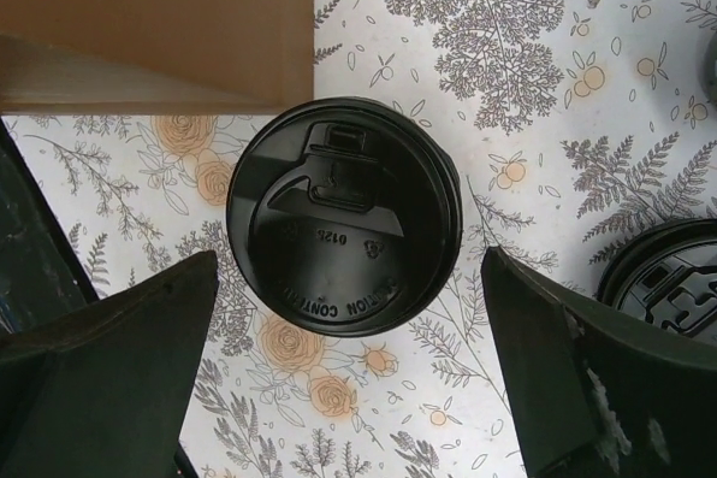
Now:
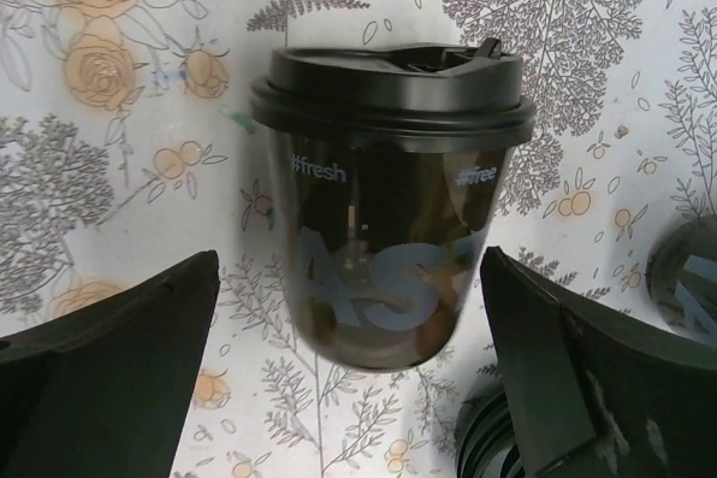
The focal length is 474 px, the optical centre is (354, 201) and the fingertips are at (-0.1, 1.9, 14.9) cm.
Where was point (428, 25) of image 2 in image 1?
[386, 29]
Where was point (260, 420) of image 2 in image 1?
[430, 372]
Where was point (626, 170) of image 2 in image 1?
[620, 27]
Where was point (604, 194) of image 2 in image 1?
[612, 58]
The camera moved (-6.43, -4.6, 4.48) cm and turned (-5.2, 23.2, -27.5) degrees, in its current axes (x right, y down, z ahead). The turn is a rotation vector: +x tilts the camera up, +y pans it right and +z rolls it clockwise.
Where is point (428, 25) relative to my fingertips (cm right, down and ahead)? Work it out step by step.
Same point in image 1: (386, 29)
Lens distortion: small
With the camera's turn undone = (386, 29) rotated by (5.2, -23.2, 27.5) degrees = (287, -35)
Disparity in x = 287 - 428 = -141 px
Pixels from centre = 287 - 354 = -67 px
Depth = (focal length * move right - pixels from centre * move ahead) / disparity = (474 * (-6.43) - (-67) * 4.48) / (-141) = (-3047.82 - (-300.16)) / (-141) = -2747.66 / (-141) = 19.5 cm
Right of the camera = (x - centre x) * depth / focal length = (428 - 354) * 19.5 / 474 = 3.0 cm
Down from the camera = (y - centre y) * depth / focal length = (25 - 201) * 19.5 / 474 = -7.2 cm
From the fingertips = (right, down, depth) - fingertips = (3.0, -7.2, 19.5) - (-0.1, 1.9, 14.9) = (3.1, -9.1, 4.6) cm
Would closing now pinch that exact spot? no
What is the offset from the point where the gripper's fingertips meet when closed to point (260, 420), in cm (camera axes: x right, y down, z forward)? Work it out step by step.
Same point in image 1: (430, 372)
Lens distortion: small
With the camera's turn undone = (430, 372) rotated by (5.2, -23.2, 27.5) degrees = (162, 303)
Disparity in y = 303 - 420 = -117 px
Pixels from centre = 303 - 201 = 102 px
Depth = (focal length * move down - pixels from centre * move ahead) / disparity = (474 * (-4.6) - 102 * 4.48) / (-117) = (-2180.4 - 456.96) / (-117) = -2637.36 / (-117) = 22.5 cm
Right of the camera = (x - centre x) * depth / focal length = (260 - 354) * 22.5 / 474 = -4.5 cm
Down from the camera = (y - centre y) * depth / focal length = (420 - 201) * 22.5 / 474 = 10.4 cm
From the fingertips = (right, down, depth) - fingertips = (-4.5, 10.4, 22.5) - (-0.1, 1.9, 14.9) = (-4.4, 8.5, 7.6) cm
Would closing now pinch that exact spot? no
